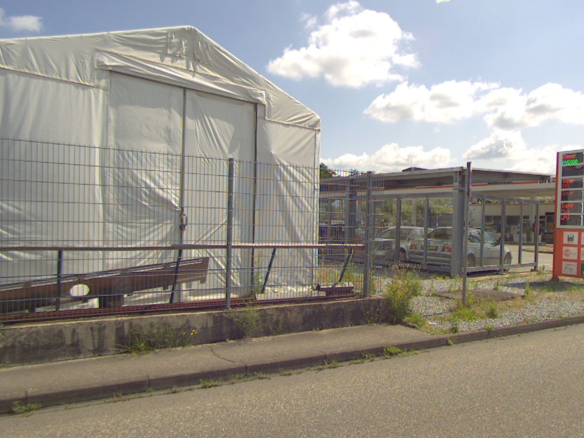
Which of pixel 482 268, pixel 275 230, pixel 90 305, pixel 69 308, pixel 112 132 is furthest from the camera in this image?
pixel 482 268

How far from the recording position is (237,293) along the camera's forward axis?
23.4 feet

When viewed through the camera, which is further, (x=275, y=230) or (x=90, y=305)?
(x=275, y=230)

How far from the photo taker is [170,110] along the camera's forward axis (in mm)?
6573

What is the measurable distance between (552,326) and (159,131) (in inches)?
265

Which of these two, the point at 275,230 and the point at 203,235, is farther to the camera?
the point at 275,230

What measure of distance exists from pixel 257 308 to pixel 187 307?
91 centimetres

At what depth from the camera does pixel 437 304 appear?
7946 millimetres

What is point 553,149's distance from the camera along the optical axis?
12.8 metres

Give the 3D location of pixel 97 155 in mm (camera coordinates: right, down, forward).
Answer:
(-2453, -759, 5931)

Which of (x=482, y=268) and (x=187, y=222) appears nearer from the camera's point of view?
(x=187, y=222)

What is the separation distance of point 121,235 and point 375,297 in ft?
12.6

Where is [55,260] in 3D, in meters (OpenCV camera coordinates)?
(-2.85, 0.48, 5.65)

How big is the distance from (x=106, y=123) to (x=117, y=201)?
3.14ft

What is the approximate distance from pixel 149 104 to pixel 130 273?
7.44ft

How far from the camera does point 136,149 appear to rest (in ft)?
18.6

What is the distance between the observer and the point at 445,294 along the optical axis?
860cm

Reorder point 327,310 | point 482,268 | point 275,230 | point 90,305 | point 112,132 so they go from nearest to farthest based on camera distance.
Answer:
point 90,305 → point 112,132 → point 327,310 → point 275,230 → point 482,268

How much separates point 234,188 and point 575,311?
21.4ft

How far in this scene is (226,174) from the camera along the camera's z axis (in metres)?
5.92

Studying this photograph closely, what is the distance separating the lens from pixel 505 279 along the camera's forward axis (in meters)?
12.0

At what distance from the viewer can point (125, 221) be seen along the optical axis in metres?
6.23

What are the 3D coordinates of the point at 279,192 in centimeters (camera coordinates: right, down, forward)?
(-21, -42, 763)
